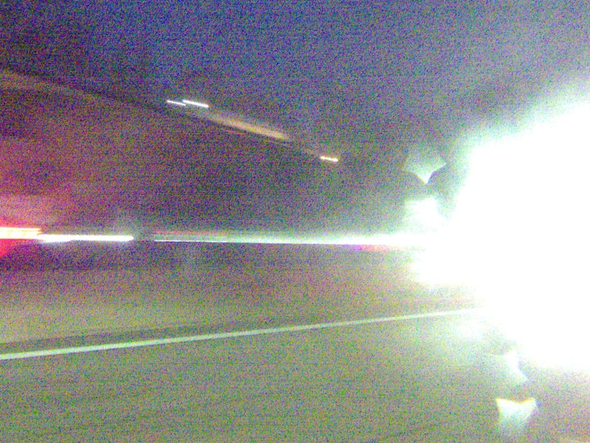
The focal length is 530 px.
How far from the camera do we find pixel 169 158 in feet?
102

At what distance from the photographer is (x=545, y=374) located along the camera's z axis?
6.32m

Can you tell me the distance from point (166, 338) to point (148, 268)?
1424mm

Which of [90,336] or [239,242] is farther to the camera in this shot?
[239,242]

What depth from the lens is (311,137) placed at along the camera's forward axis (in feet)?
143

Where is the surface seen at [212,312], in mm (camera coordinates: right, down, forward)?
(-1406, 1488, 8850)

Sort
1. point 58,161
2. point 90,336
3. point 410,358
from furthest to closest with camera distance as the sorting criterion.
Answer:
point 58,161, point 90,336, point 410,358

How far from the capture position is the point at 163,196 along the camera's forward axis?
29.9m

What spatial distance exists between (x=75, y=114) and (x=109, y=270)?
64.2ft

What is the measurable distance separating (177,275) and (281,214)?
994 inches

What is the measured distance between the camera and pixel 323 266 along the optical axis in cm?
1094

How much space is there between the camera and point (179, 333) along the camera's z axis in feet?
25.0

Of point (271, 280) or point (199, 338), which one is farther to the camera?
point (271, 280)

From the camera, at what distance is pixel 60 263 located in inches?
322

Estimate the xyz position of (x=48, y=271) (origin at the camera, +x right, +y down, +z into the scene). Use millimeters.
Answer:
(-3584, 703, 7288)

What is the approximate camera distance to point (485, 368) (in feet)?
20.7

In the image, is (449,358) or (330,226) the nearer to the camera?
(449,358)

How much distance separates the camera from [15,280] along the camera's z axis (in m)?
6.95

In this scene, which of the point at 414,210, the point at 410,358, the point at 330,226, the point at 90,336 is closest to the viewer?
the point at 410,358

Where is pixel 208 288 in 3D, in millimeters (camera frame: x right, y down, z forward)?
(-1511, 1108, 9050)

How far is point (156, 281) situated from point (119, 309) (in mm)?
770

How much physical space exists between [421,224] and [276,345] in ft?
123

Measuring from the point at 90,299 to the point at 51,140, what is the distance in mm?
18633
